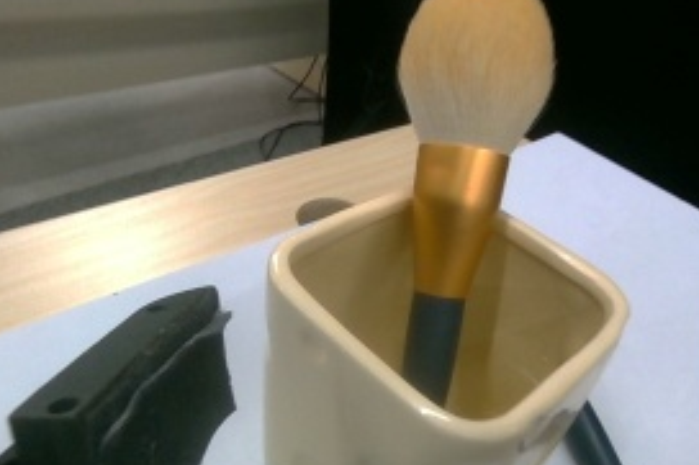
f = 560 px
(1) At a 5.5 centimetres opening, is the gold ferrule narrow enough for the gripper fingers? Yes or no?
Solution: yes
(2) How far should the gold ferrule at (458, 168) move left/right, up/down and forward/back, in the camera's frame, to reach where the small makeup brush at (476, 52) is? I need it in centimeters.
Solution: right by 0.4 centimetres, then up by 3.0 centimetres, then back by 0.8 centimetres
